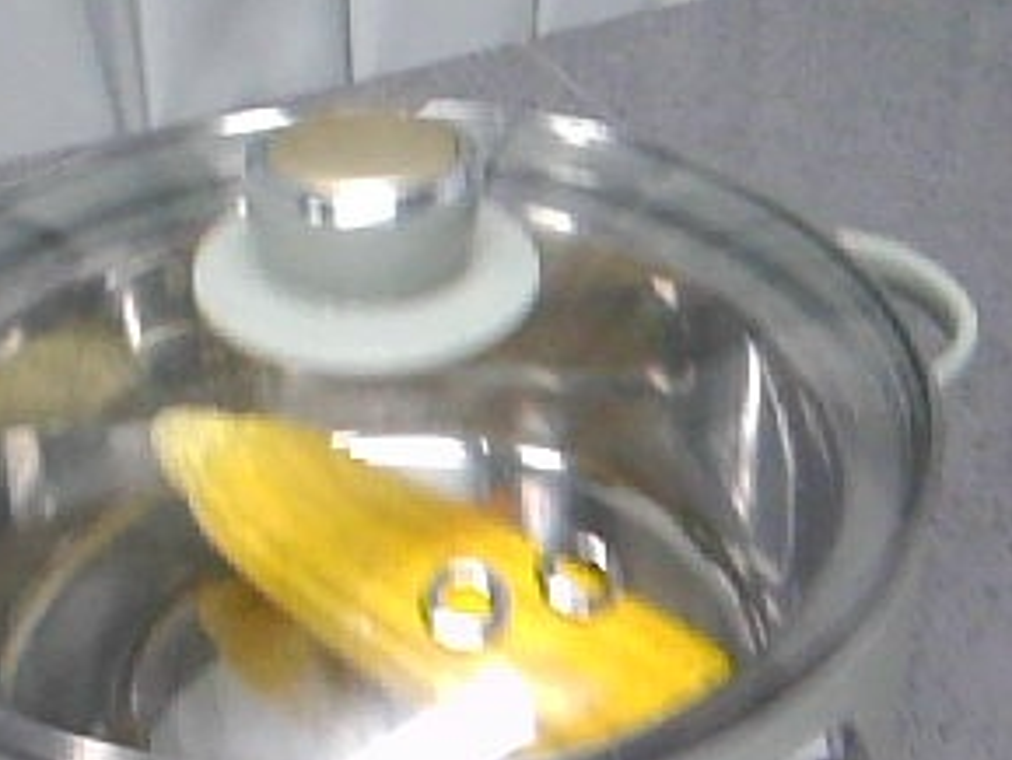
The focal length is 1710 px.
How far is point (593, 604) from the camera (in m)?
0.375
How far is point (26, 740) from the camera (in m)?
0.291
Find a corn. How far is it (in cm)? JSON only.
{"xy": [421, 586], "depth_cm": 38.5}
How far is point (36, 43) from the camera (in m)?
0.688
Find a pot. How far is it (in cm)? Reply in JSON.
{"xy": [369, 523], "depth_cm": 39.9}
